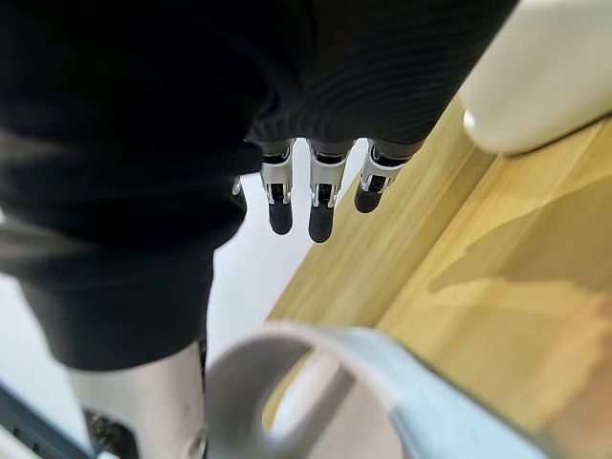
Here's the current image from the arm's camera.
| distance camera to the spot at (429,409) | 0.09m |
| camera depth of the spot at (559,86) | 0.13m |
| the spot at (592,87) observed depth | 0.12m |
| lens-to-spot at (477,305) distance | 0.11m |
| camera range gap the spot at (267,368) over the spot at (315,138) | 0.09m |
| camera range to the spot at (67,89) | 0.03m |
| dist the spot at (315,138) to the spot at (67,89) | 0.05m |
